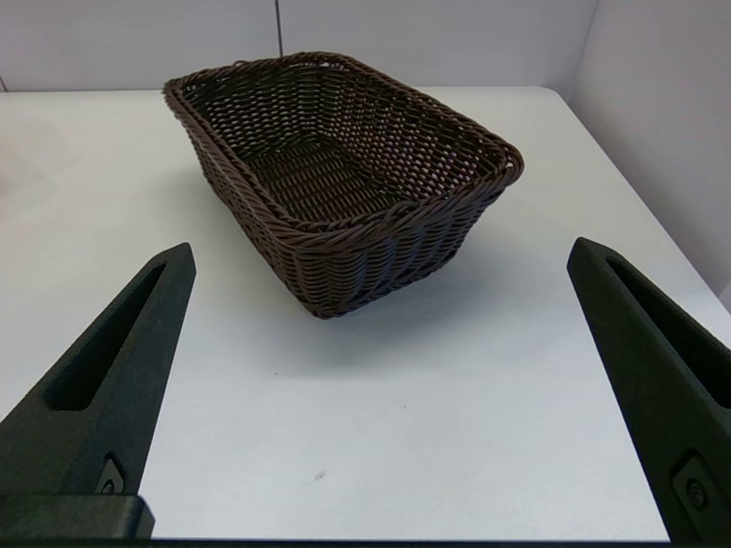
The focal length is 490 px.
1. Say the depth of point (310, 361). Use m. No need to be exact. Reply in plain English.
The distance between the lens and point (310, 361) is 0.33 m.
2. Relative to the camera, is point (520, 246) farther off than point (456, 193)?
Yes
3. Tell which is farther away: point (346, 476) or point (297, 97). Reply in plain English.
From the camera's viewpoint, the farther of point (346, 476) and point (297, 97) is point (297, 97).
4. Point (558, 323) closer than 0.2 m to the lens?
No
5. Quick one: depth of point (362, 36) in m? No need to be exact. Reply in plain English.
From the lens, point (362, 36) is about 0.66 m away.
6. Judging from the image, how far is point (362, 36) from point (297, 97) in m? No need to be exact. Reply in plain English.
Between point (362, 36) and point (297, 97), the distance is 0.20 m.
